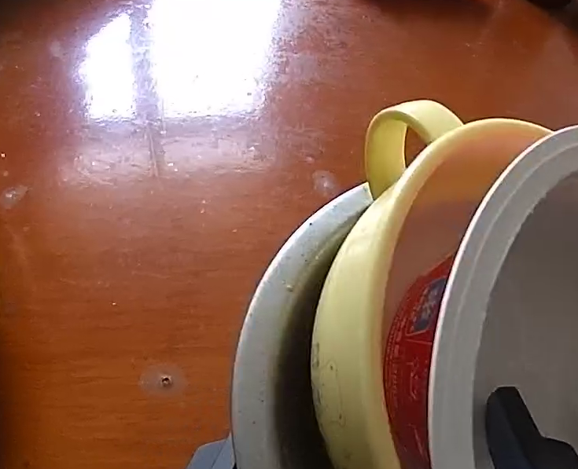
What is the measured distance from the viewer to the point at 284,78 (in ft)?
0.744

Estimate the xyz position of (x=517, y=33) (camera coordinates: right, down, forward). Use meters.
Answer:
(0.157, -0.151, 0.300)

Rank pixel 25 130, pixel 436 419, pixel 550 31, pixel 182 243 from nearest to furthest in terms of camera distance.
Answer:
pixel 436 419, pixel 182 243, pixel 25 130, pixel 550 31

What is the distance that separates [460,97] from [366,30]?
7.3cm

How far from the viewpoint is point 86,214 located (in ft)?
0.556

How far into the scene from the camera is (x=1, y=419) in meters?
0.123

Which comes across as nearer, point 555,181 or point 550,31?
point 555,181

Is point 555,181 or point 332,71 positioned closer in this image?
point 555,181

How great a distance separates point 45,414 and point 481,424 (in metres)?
0.123

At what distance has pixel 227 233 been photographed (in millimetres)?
170

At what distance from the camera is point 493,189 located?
7.0cm

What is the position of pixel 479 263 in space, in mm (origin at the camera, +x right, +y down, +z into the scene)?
(28, 4, 67)

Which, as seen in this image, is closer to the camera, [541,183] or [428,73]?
[541,183]

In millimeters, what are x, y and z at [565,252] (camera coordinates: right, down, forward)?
(72, 4, 111)

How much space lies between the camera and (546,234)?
0.356 ft

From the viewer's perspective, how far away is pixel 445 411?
6.1cm

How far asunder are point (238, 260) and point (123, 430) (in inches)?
2.68

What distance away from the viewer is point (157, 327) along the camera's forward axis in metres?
0.147

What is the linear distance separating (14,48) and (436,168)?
25.3 cm

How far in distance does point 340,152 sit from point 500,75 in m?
0.133

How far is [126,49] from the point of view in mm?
232

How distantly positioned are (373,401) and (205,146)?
0.479 ft

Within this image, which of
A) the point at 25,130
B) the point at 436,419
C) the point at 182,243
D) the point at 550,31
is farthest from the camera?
the point at 550,31
